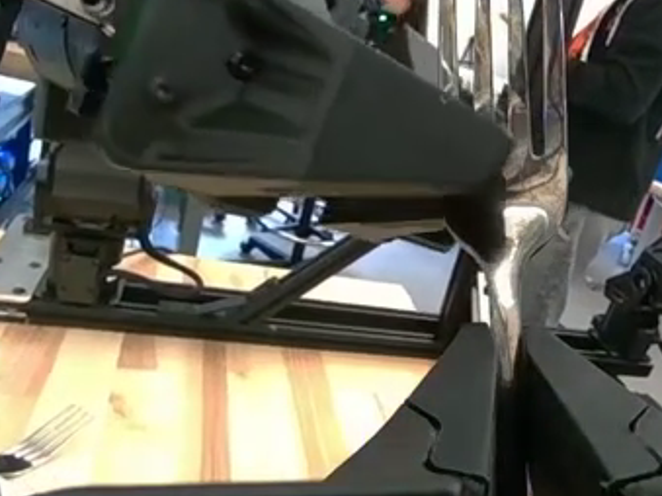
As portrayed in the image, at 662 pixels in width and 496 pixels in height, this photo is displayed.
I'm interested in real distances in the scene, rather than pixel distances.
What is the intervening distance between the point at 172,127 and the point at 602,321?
73.2 centimetres

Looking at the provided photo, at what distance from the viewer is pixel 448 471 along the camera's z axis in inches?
2.33

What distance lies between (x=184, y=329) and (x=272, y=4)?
0.518 m

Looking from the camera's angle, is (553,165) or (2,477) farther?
(2,477)

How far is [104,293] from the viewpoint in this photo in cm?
60.4

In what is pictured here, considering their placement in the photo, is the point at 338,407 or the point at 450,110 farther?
the point at 338,407

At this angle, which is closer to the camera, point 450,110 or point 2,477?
point 450,110

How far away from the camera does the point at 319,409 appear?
54.8 cm

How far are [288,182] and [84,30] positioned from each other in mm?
50

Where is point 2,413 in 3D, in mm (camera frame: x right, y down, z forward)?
(-217, 112, 473)

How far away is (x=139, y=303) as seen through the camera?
616 mm

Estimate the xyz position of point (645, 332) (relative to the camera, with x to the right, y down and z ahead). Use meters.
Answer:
(0.381, 0.104, 0.716)

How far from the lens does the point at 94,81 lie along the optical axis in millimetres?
128

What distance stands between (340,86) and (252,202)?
42 mm

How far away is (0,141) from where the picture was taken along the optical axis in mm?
2126

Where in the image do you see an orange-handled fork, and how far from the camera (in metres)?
(4, 471), 0.421 metres

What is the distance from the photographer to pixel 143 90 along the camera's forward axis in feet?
0.412

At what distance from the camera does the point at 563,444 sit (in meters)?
0.070
